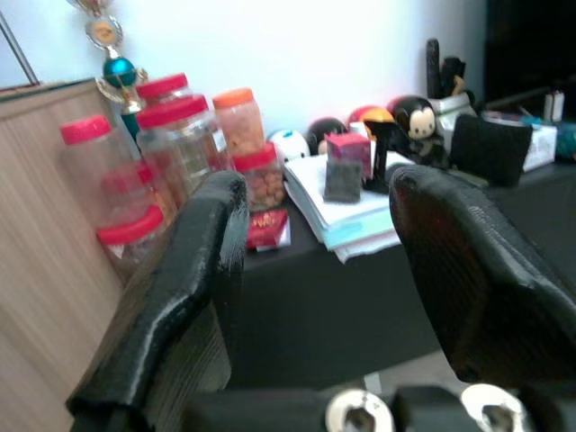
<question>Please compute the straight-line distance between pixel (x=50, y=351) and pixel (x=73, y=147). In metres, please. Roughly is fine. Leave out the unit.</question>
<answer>0.28</answer>
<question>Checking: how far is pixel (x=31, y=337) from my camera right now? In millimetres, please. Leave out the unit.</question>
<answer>382</answer>
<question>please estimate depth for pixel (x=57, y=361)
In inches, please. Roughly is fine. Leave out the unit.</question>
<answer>16</answer>
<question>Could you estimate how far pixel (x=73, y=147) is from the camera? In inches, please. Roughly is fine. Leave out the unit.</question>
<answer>21</answer>
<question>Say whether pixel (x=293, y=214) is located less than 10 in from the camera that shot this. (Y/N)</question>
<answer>N</answer>
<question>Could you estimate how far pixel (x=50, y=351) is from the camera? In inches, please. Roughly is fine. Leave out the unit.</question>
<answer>16</answer>
